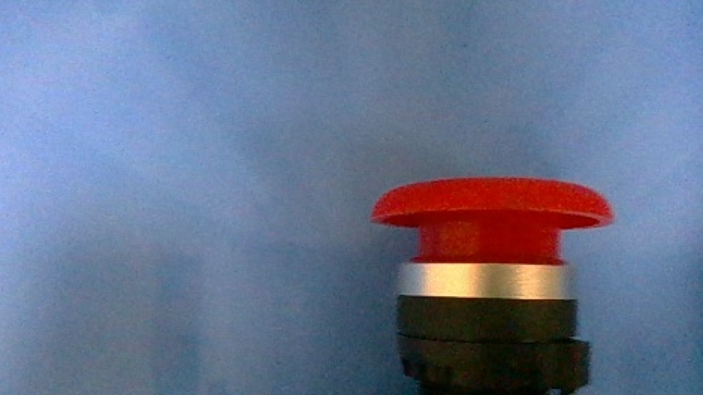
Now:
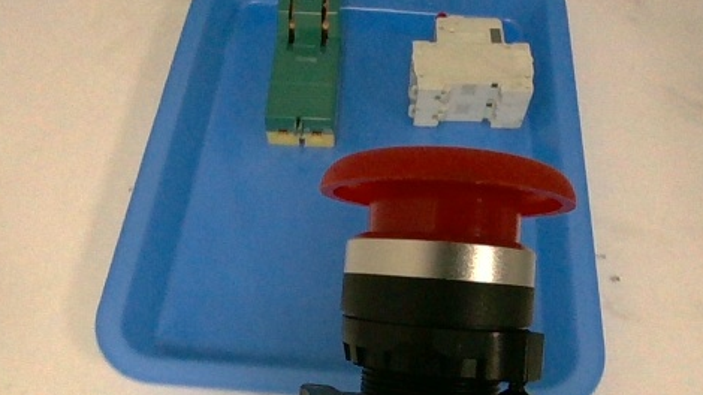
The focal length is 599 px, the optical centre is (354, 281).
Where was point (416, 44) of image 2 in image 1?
out of view
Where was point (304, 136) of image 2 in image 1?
out of view
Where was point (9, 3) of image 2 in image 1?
out of view
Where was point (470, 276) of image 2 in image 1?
moved
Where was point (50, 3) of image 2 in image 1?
out of view
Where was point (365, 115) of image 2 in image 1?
out of view
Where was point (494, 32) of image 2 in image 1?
out of view
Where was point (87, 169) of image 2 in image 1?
out of view
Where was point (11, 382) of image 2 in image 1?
out of view
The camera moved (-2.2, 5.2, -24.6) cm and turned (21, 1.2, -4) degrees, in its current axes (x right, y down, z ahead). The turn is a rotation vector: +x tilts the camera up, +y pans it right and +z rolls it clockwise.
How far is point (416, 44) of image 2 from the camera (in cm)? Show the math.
Same point in image 1: out of view, so can't triangulate
Estimated depth ≈ 38.9 cm
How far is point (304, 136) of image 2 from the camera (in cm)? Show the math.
Same point in image 1: out of view, so can't triangulate
Estimated depth ≈ 38.8 cm
